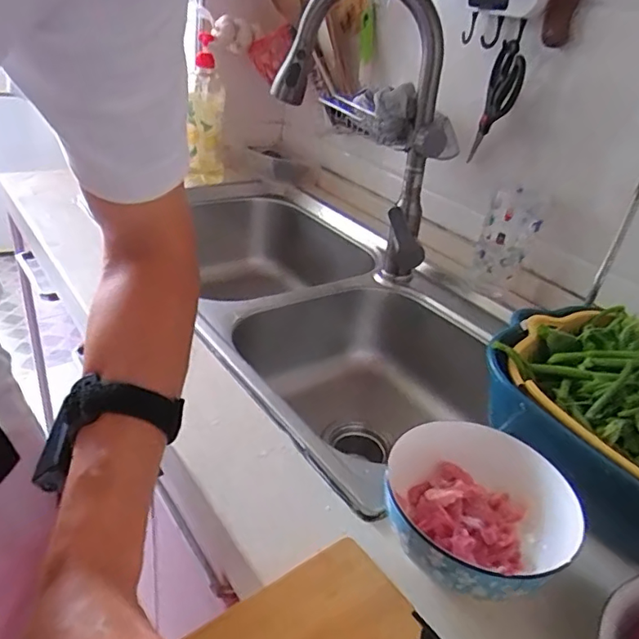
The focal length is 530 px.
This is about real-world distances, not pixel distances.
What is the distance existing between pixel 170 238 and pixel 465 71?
2.057 ft

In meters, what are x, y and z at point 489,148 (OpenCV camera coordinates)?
(0.264, -0.266, 0.826)

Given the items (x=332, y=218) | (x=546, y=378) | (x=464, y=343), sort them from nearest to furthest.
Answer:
(x=546, y=378)
(x=464, y=343)
(x=332, y=218)

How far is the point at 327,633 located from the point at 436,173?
766mm

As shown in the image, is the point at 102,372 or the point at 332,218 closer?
the point at 102,372

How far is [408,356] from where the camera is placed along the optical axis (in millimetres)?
819

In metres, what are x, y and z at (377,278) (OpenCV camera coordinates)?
(0.092, -0.066, 0.847)

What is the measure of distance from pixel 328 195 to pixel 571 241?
52.1 centimetres

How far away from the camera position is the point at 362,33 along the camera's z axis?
100.2 cm

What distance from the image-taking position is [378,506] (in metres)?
0.425

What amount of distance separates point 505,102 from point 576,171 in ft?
0.810

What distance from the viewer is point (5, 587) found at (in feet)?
1.684

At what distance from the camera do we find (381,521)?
41.7 cm

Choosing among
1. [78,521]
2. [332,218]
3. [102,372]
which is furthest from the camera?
[332,218]

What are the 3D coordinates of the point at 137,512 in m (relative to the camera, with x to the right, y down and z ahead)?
(-0.113, 0.120, 0.330)

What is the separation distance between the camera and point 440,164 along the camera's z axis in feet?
2.966

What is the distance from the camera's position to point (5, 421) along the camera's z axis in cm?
50.6

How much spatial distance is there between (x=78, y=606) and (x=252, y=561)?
0.128 m

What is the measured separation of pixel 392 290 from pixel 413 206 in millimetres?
132

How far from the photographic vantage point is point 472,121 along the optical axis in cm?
81.8

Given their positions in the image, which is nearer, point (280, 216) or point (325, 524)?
point (325, 524)

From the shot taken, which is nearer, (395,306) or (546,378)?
(546,378)

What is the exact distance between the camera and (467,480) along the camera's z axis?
16.02 inches
